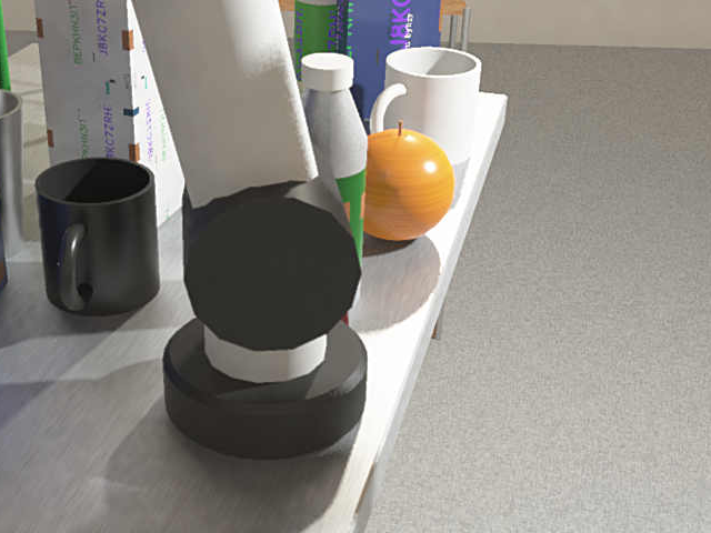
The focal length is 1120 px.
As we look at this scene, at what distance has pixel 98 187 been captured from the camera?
73.1 cm

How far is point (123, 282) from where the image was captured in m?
0.692

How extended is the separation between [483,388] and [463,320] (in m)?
0.232

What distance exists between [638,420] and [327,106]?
4.694 ft

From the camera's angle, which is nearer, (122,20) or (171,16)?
(171,16)

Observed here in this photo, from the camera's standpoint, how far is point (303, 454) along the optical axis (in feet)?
1.917

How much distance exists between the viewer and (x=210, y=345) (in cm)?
58.9

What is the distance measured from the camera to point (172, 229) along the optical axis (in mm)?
807

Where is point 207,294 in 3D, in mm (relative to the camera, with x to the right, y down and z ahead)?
(-71, 14, 535)

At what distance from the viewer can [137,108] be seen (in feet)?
2.442

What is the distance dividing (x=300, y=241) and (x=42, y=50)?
31.0 centimetres

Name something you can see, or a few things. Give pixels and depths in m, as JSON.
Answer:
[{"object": "mug", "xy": [431, 98], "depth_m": 0.897}]

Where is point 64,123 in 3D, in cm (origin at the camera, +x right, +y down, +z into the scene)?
(-19.9, -9.8, 76.3)

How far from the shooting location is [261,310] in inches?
21.39

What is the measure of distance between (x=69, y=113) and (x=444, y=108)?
30.4 centimetres

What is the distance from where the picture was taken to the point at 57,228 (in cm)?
67.3
